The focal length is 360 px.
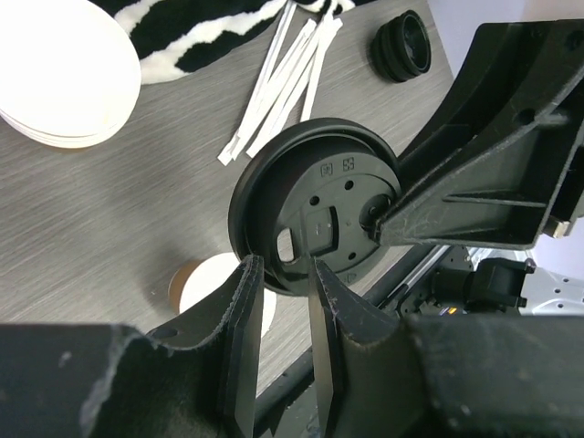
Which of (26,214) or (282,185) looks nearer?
(282,185)

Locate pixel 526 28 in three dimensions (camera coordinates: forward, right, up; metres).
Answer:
(0.170, 0.112, 0.092)

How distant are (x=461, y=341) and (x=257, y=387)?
1.415 feet

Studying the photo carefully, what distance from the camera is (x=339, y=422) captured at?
0.243 ft

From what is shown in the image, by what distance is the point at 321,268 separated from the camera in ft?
0.412

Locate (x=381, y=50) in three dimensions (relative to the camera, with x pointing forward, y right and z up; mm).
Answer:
(517, 129, 247)

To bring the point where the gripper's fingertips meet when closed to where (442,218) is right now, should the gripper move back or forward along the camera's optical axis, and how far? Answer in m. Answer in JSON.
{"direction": "forward", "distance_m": 0.022}

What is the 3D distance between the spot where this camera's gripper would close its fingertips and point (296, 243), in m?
0.011

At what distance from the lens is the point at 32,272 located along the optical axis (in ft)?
1.007

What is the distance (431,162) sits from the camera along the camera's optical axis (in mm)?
188

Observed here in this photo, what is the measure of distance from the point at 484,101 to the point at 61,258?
348 millimetres

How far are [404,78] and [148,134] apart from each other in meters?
0.377

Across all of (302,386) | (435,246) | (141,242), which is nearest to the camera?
(141,242)

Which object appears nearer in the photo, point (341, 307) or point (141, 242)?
point (341, 307)

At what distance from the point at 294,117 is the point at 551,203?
34.2cm

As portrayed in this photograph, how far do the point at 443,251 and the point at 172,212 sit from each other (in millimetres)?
454

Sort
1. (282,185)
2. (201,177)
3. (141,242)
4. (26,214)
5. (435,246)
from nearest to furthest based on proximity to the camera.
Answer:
(282,185) → (26,214) → (141,242) → (201,177) → (435,246)

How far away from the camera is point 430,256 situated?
596 mm

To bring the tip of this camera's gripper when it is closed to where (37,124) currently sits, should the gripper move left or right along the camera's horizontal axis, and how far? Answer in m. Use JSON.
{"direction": "left", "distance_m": 0.145}

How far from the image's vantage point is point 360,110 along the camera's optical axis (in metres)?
0.524

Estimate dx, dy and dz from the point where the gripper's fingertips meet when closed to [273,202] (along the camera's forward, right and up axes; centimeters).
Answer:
(-0.7, -0.4, 2.6)

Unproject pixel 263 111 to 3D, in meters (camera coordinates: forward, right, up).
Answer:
(0.429, -0.036, 0.131)

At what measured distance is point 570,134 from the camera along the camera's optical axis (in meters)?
0.151

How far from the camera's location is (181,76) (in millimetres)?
372

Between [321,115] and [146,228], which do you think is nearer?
[146,228]

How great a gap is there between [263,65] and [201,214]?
20.0 cm

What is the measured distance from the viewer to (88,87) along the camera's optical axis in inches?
8.73
